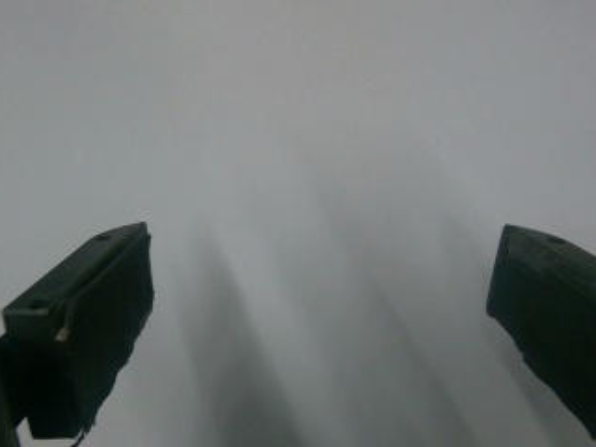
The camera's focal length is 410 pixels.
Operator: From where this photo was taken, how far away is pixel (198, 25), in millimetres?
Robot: 211 millimetres.
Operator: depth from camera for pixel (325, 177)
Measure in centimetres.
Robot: 15.9 centimetres.
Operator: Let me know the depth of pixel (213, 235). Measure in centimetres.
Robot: 14.7 centimetres.
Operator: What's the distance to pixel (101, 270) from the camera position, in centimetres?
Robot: 7.0 centimetres.
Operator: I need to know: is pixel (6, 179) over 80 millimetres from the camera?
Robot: Yes.
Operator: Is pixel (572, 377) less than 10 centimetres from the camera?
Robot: Yes.
